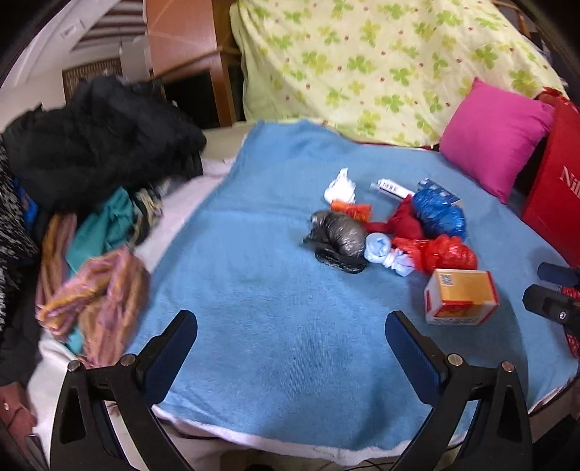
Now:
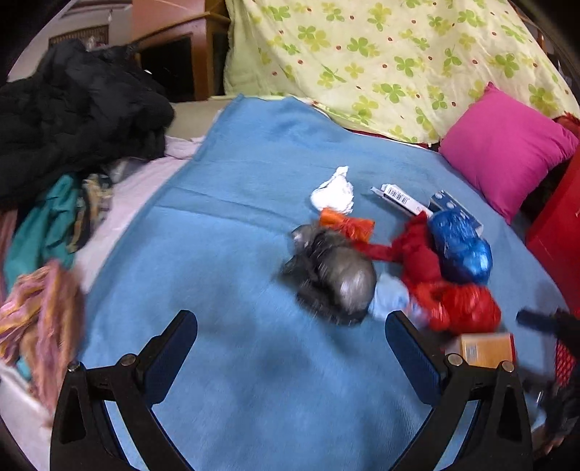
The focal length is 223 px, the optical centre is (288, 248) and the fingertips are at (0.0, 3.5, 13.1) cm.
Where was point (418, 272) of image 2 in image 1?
[405, 234]
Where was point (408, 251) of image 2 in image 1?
[396, 221]
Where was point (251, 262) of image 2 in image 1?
[282, 238]
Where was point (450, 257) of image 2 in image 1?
[428, 221]
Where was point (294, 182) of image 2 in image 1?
[312, 186]
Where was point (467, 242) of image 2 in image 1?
[440, 208]
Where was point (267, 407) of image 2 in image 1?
[296, 327]
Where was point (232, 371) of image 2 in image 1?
[270, 305]
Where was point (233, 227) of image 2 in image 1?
[267, 218]
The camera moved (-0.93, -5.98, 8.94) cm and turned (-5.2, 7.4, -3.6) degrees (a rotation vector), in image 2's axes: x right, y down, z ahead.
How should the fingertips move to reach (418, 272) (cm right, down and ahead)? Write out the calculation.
In image 1: (405, 234)
Lens distortion: too large to triangulate
Depth by eye ~ 18.5 cm
Right of the camera ~ 12.4 cm
Down from the camera ~ 2.3 cm
From the fingertips = (right, down, depth) - fingertips = (12.4, 2.3, 18.5) - (0.0, 3.5, 13.1) = (12.4, -1.2, 5.4) cm
Between the fingers? no
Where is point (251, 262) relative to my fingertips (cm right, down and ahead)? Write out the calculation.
In image 1: (282, 238)
Lens distortion: small
Corrected for the turn = (282, 238) rotated by (5.2, -7.4, 3.6) degrees = (254, 216)
Shift in y = 216 - 262 = -46 px
Pixels from centre = 216 - 248 = -32 px
Depth = (focal length * move down - pixels from centre * move ahead) / shift = (223 * (-5.98) - (-32) * 8.94) / (-46) = (-1333.54 - (-286.08)) / (-46) = -1047.46 / (-46) = 22.8 cm
Right of the camera ~ -3.9 cm
Down from the camera ~ 1.4 cm
From the fingertips = (right, down, depth) - fingertips = (-3.9, 1.4, 22.8) - (0.0, 3.5, 13.1) = (-3.9, -2.1, 9.7) cm
Between the fingers? no
